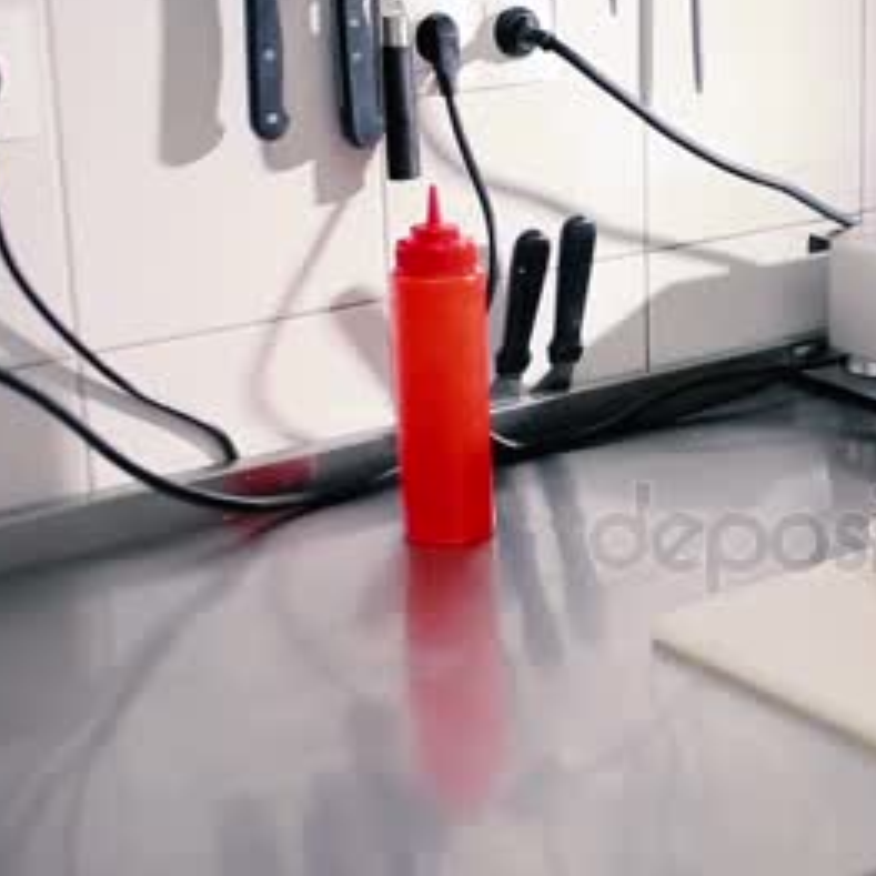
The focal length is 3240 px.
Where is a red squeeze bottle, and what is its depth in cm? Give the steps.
Pixel: (444, 388)
Edge pixels: (434, 188), (447, 544)
Size in the image = √((447 - 434)² + (544 - 188)²) = 356 px
Physical size ≈ 25.3 cm
Depth = focal length × physical size / size in the image = 3240 × 25.3 / 356 = 230.3 cm
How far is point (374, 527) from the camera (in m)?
2.40
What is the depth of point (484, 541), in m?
2.37
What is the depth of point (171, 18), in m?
2.29
